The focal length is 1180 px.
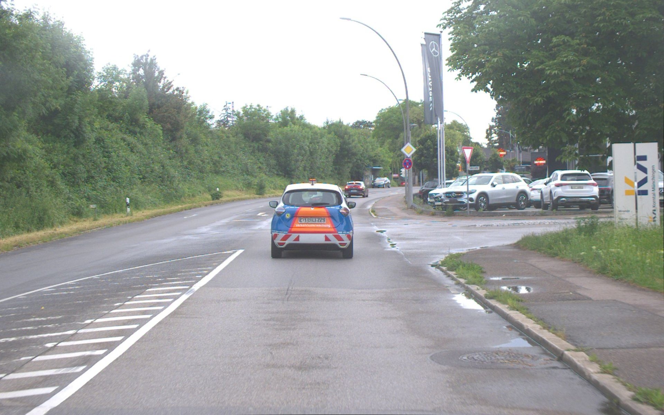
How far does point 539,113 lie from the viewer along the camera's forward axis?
2742cm

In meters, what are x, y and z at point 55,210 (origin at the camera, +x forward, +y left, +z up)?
(45.08, 10.42, -0.27)

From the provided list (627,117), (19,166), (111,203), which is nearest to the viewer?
(627,117)

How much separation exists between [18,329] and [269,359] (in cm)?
356

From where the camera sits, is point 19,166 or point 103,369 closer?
point 103,369

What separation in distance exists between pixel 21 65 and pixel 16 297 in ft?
88.0

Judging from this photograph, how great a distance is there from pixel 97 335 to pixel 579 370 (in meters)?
4.85

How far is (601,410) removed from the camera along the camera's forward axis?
8086mm

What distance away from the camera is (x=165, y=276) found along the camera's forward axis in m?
19.0

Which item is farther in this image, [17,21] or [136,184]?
[136,184]

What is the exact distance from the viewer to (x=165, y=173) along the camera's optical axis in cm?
7201

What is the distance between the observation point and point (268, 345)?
36.4 ft

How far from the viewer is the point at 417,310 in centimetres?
1417

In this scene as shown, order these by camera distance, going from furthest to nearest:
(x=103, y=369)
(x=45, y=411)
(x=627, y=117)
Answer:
1. (x=627, y=117)
2. (x=103, y=369)
3. (x=45, y=411)

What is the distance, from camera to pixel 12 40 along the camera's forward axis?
4077cm

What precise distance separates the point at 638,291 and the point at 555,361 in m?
5.62

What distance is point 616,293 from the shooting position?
15001mm

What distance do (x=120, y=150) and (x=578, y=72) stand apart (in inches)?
1635

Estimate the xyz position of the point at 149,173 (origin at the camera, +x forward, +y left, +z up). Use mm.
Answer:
(66586, 10112, 1660)

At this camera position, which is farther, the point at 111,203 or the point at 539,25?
the point at 111,203

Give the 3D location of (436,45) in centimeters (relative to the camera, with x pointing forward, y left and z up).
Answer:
(6559, -594, 869)

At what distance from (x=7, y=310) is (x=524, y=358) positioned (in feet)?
23.8

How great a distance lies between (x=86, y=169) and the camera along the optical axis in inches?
2216
